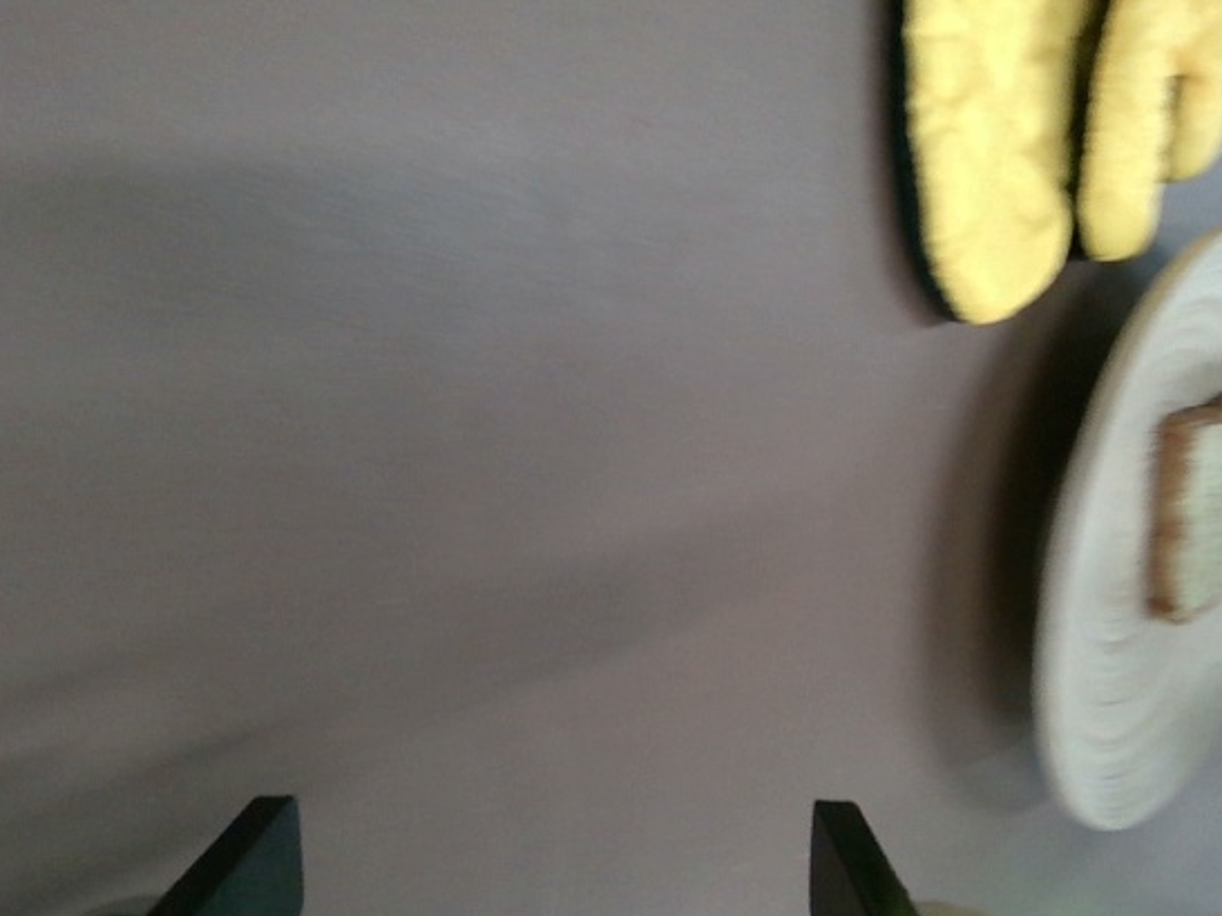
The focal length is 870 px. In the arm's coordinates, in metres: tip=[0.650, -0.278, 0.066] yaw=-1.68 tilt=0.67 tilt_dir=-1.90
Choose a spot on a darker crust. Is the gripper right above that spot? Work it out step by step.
Darker crust: pixel (1176, 434)
Spot straight below the gripper: (405, 728)
Offset right in the picture ≈ 0.381 m
Offset up in the picture ≈ 0.043 m
Picture right, in the arm's axes = (cos(yaw), sin(yaw)) = (cos(-1.68), sin(-1.68)) = (-0.109, -0.994)
Picture up, in the arm's axes = (-sin(yaw), cos(yaw)) = (0.994, -0.109)
Move = offset right × picture right + offset up × picture up = 0.381 × (-0.109, -0.994) + 0.043 × (0.994, -0.109) = (0.001, -0.383) m
Target = tip + move = (0.650, -0.278) + (0.001, -0.383) = (0.651, -0.661) m
Length of the move = √(0.001² + (-0.383)²) = 0.383 m
Lined up (within 0.02 m)? 0.383 ≥ 0.02, so no
